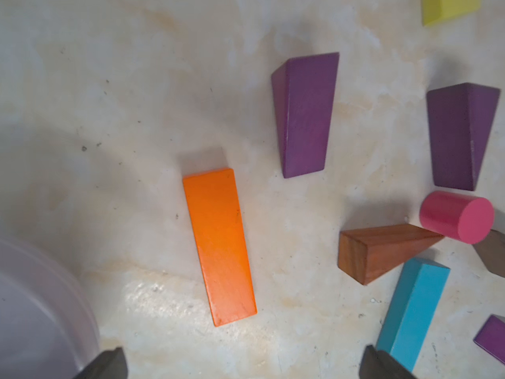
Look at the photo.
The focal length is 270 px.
Query: sideways + vertical offset from gripper axis to the orange bar at [212, 187]
Answer in cm. Digits only. Use signs: + is right and up.
Result: [-1.3, 3.0]
Query: Forward gap along the gripper's axis between gripper tips and the teal bar at [423, 278], in cm? Digits only.
Result: 9.2
Query: Advance the TCP 20 cm along its approach direction: would it remain short of the orange bar at [212, 187]? Write 1 for yes and 0 for no.
Result: 0
